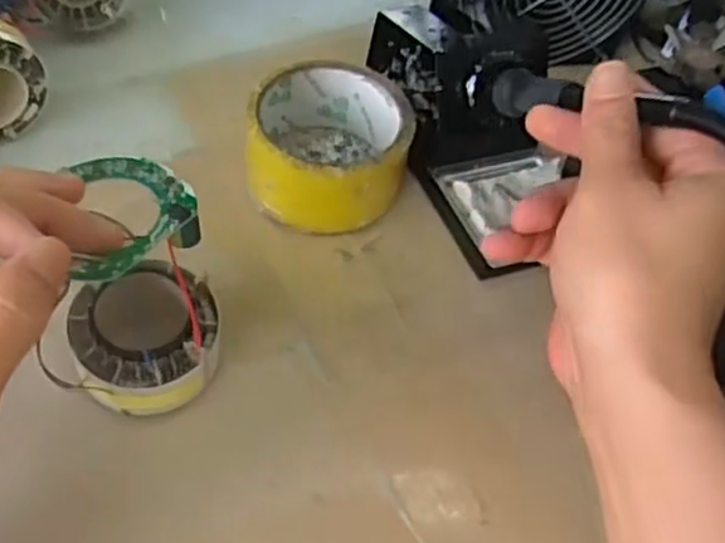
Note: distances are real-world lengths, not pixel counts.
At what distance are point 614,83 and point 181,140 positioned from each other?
24.4 cm

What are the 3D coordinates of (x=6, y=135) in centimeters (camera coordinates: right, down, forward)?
(-19.9, -7.6, 44.4)

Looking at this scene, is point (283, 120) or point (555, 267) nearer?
point (555, 267)

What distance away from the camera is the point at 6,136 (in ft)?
1.459

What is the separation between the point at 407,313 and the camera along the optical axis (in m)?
0.408

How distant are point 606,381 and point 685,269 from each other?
48mm

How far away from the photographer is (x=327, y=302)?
1.349 feet

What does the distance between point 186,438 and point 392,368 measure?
102mm

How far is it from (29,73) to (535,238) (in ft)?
0.913

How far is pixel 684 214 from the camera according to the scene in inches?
11.81

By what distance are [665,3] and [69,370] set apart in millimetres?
444

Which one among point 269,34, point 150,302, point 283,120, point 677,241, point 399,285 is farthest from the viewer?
point 269,34

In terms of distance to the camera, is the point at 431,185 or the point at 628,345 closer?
the point at 628,345

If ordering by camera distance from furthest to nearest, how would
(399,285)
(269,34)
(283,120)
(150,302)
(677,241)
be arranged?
(269,34)
(283,120)
(399,285)
(150,302)
(677,241)

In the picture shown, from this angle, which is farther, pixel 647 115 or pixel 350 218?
pixel 350 218

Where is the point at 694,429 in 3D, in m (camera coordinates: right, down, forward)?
(0.113, 0.054, 0.288)

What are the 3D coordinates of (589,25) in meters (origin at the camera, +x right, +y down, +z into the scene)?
(0.138, -0.151, 0.523)

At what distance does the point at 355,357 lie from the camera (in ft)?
1.294

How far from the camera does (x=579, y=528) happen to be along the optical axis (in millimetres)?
342

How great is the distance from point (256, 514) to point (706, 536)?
0.587 ft

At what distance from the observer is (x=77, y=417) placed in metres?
0.341

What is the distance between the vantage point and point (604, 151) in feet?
1.092

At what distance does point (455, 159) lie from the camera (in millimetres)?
433
